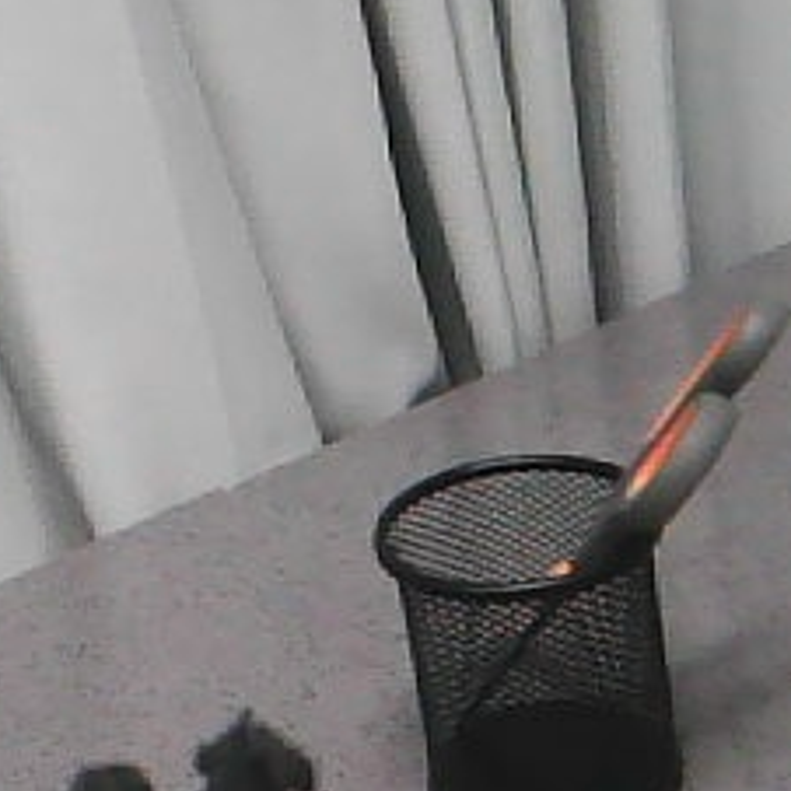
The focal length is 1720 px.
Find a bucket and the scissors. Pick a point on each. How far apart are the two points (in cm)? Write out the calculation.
Bucket: pixel (537, 656), depth ~ 51.2 cm
Scissors: pixel (687, 439), depth ~ 48.5 cm
Difference in the image plane ~ 7.5 cm
Depth difference = 51.2 - 48.5 = 2.7 cm
Total distance = sqrt(difference in the image plane**2 + depth difference**2) = sqrt(7.5**2 + 2.7**2) = 8.0 cm
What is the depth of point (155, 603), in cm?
73.3
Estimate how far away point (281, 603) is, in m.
0.713
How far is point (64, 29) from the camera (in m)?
0.718
